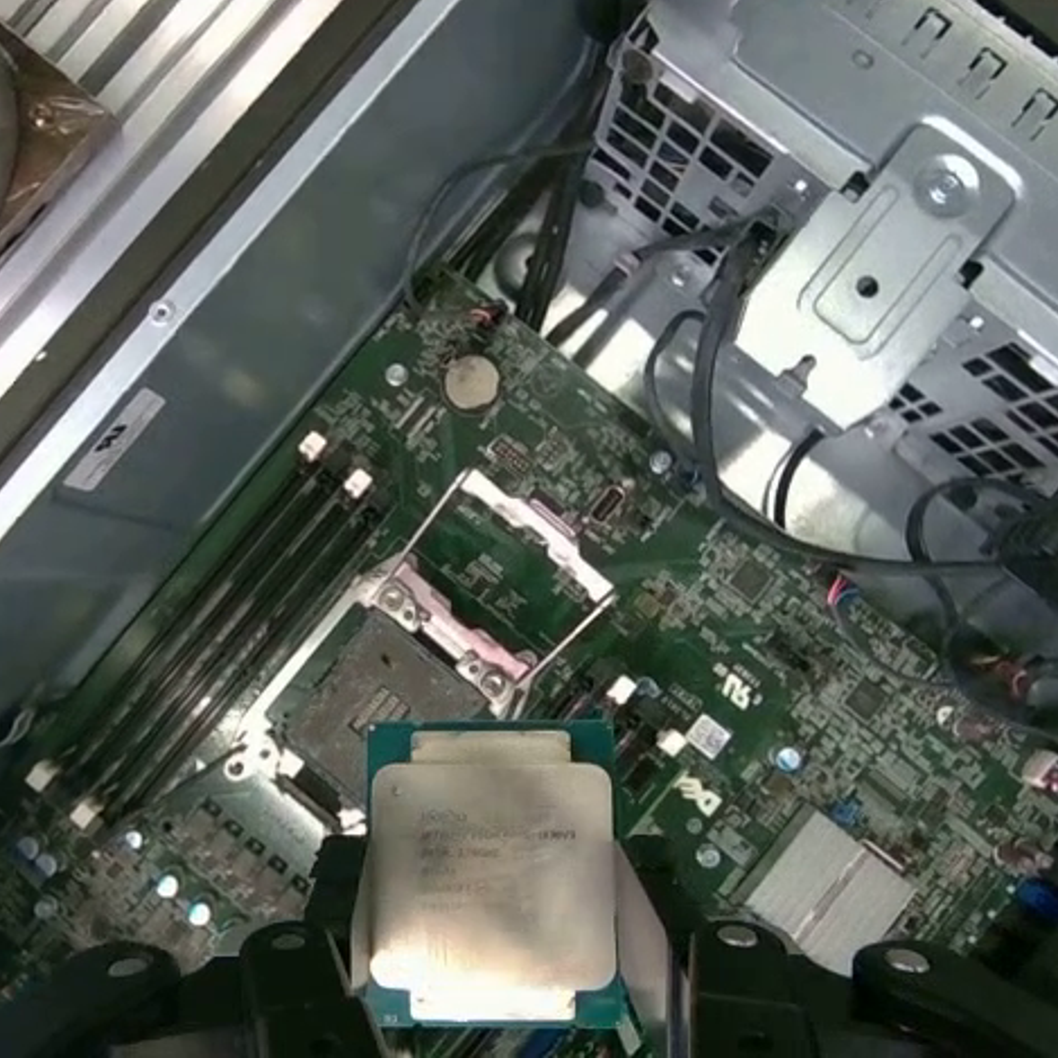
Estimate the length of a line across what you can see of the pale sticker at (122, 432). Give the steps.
Actual size ≈ 3.0 cm
Edge pixels: (76, 488), (156, 393)
Size in the image = √((156 - 76)² + (488 - 393)²) = 124 px
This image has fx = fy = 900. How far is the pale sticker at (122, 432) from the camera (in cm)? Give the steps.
Depth = focal length · actual size / size in the image = 900 · 3.0 / 124 = 21.8 cm
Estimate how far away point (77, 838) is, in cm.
31.9
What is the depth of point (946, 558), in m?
0.333
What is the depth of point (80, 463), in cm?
20.8
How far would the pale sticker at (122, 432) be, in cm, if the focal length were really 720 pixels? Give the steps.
Depth = focal length · actual size / size in the image = 720 · 3.0 / 124 = 17.4 cm
